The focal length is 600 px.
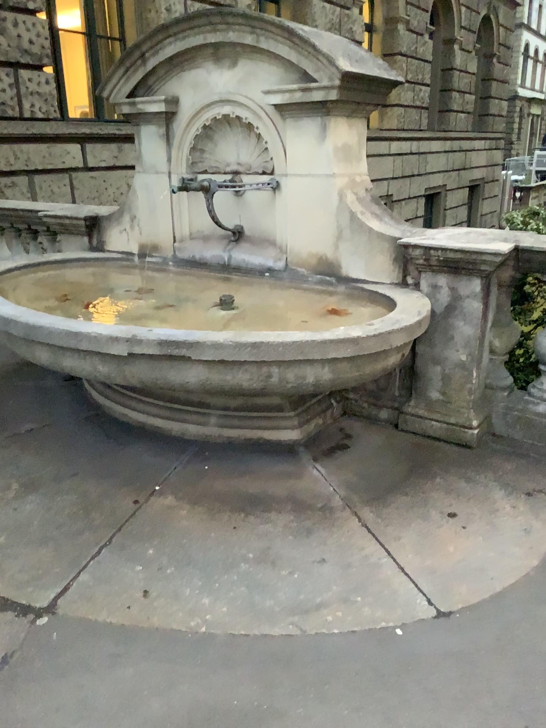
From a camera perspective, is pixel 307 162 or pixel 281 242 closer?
pixel 307 162

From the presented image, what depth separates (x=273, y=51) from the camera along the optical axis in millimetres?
3225

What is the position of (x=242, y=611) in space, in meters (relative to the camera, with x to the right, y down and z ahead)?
(-0.10, 0.88, 2.07)

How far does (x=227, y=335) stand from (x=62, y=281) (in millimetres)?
2595

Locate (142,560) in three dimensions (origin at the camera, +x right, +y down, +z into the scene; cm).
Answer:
(-50, 79, 233)

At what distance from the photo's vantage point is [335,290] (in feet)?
11.4

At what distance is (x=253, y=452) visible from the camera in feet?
10.3

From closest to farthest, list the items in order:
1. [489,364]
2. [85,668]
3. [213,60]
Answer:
[85,668] < [489,364] < [213,60]

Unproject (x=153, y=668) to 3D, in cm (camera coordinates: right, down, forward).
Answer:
(-36, 96, 185)

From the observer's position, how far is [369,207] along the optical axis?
10.9 ft

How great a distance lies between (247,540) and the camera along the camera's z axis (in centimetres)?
245

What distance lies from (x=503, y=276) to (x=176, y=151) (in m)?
2.16

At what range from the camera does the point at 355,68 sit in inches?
123

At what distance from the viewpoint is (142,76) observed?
371 cm

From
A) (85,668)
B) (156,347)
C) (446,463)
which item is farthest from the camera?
(446,463)

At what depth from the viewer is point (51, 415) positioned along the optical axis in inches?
141

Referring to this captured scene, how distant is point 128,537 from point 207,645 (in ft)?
2.23

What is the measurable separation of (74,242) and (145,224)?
738 mm

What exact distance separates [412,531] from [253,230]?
2123 millimetres

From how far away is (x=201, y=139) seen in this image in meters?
3.84

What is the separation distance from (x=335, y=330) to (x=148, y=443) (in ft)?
4.28

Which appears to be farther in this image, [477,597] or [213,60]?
[213,60]

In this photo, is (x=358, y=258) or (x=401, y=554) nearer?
(x=401, y=554)
